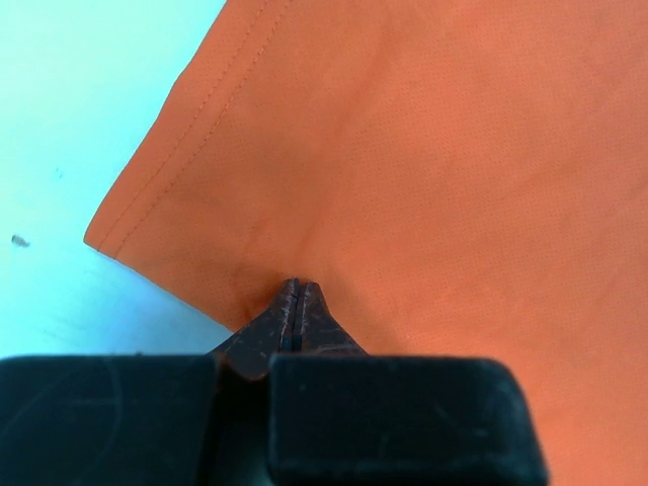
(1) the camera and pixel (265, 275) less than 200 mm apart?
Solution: yes
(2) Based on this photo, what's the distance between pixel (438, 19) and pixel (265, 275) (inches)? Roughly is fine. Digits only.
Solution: 4
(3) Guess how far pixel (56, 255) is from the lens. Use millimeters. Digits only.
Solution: 147
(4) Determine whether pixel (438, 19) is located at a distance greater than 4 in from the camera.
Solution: yes
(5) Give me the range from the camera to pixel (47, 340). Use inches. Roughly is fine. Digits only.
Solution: 6
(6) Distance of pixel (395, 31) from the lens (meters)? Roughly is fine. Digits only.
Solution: 0.14
